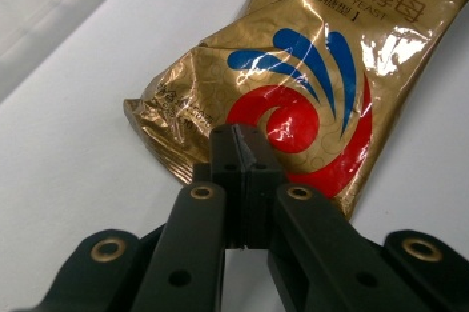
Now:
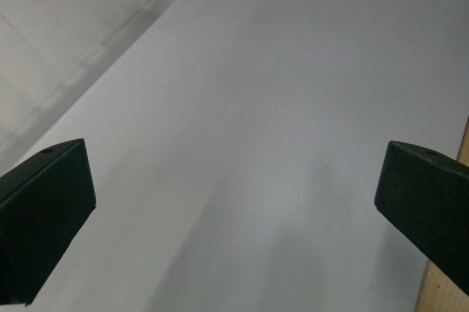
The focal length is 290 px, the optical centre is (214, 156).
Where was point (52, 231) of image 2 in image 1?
on the gripper
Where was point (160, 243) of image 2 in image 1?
out of view
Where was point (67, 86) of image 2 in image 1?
[1, 62]
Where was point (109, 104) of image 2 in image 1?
[67, 97]
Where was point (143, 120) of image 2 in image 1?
[118, 125]
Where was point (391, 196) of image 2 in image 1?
on the gripper
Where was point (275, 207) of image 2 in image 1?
hidden
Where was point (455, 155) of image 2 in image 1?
out of view
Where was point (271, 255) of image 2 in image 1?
out of view
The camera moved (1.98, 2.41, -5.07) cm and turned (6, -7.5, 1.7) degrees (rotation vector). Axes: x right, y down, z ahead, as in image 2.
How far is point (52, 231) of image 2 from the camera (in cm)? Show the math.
In image 1: it moves with the camera, so can't triangulate
Depth by eye ≈ 7.4 cm
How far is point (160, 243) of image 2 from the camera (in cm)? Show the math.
In image 1: out of view, so can't triangulate
Depth by eye ≈ 13.9 cm
